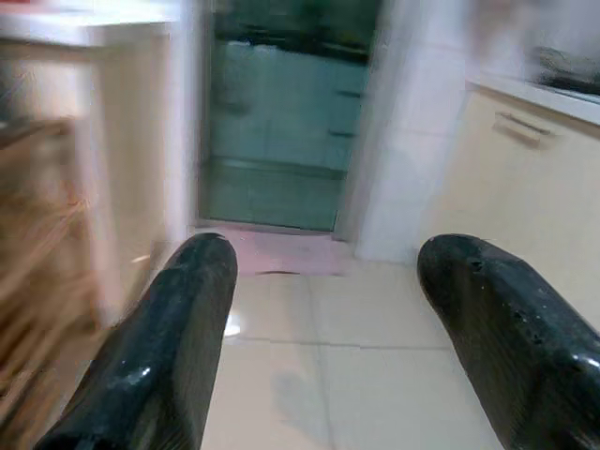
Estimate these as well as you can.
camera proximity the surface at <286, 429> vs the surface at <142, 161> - the surface at <286, 429>
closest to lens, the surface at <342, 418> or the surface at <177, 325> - the surface at <177, 325>
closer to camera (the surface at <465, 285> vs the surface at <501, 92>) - the surface at <465, 285>
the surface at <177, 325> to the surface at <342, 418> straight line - 950 millimeters
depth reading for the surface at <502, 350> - 69 millimeters
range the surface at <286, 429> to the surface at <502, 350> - 906 millimeters
